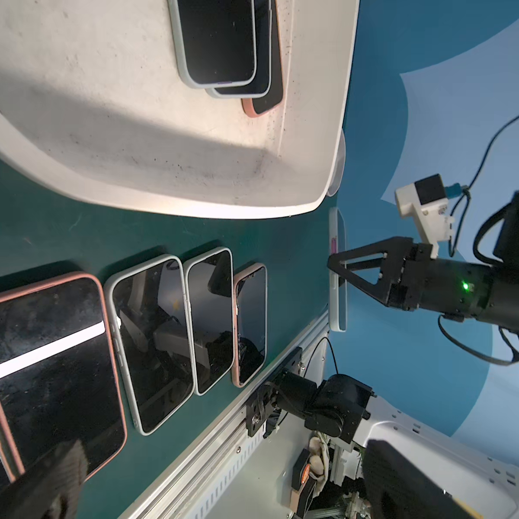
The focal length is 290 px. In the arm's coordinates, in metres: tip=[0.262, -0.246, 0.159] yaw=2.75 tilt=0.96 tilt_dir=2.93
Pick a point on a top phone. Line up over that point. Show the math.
Top phone: at (212, 26)
Spot straight below the gripper: (35, 327)
Error right in the image ≈ 0.153 m
Error up in the image ≈ 0.182 m
Image right, in the arm's axes = (cos(yaw), sin(yaw)) = (cos(2.75), sin(2.75)) = (-0.924, 0.382)
Image up, in the arm's axes = (-sin(yaw), cos(yaw)) = (-0.382, -0.924)
Move = error right × image right + error up × image up = 0.153 × (-0.924, 0.382) + 0.182 × (-0.382, -0.924) = (-0.211, -0.110) m
Goal = tip + move = (0.262, -0.246) + (-0.211, -0.110) = (0.051, -0.356) m
Length of the move = √((-0.211)² + (-0.110)²) = 0.238 m
Lined up to begin with (within 0.02 m)? 0.238 ≥ 0.02, so no
